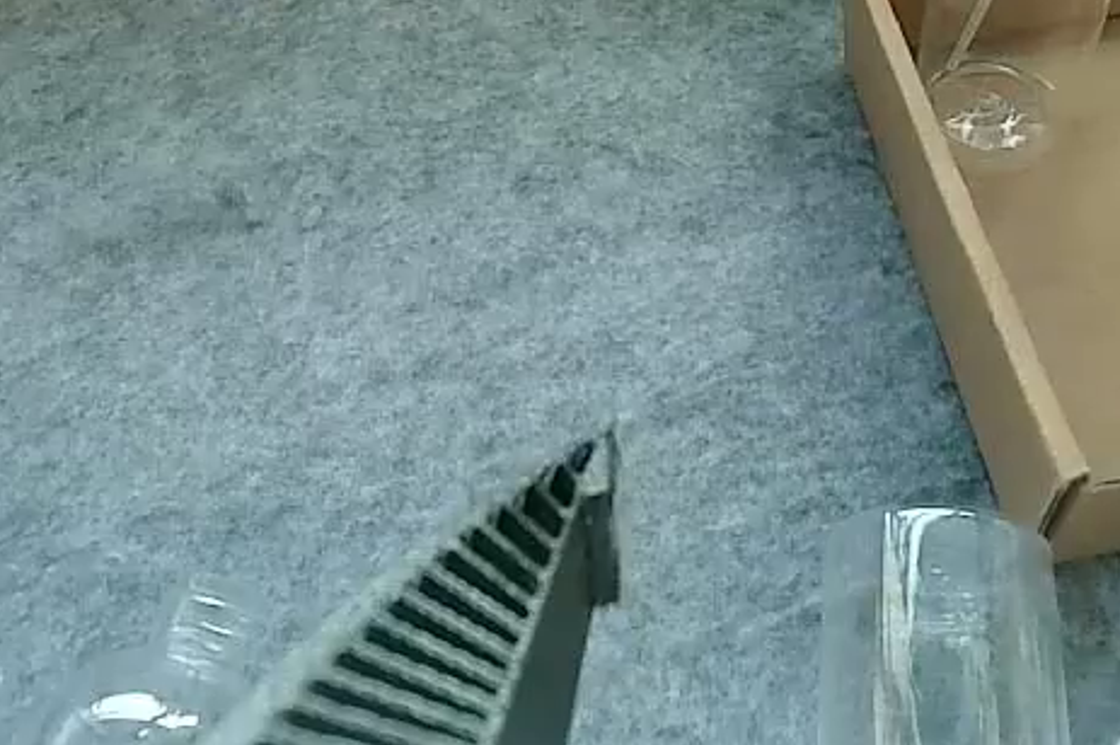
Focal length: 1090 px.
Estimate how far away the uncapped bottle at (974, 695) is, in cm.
20.3
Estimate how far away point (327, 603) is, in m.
0.226
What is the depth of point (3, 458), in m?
0.250
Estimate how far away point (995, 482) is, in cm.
22.5
